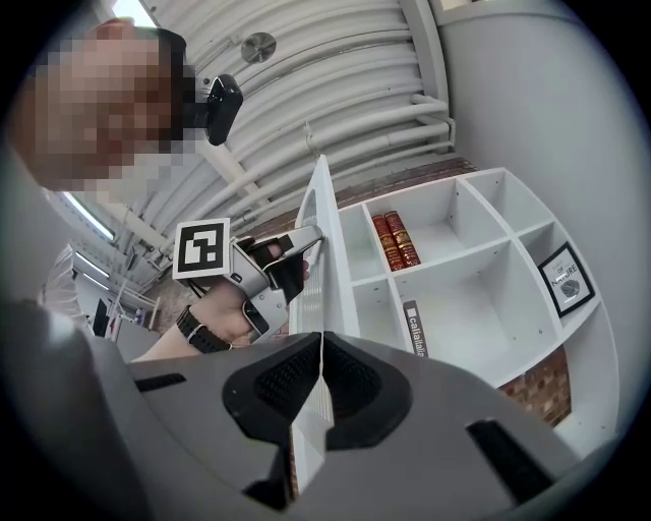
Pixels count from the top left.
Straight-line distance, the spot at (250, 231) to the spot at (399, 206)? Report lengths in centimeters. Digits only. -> 135.3
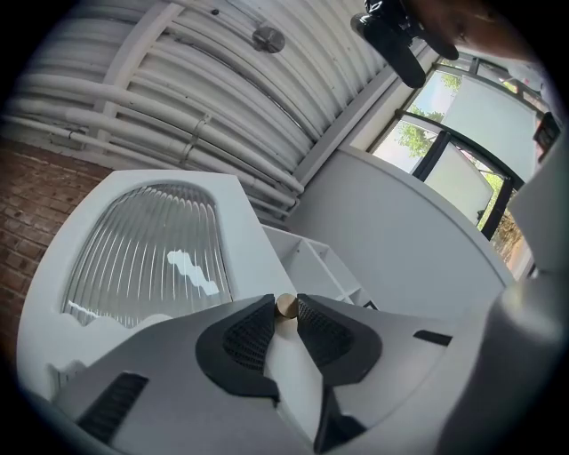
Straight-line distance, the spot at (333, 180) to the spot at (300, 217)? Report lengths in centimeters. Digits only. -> 51.7
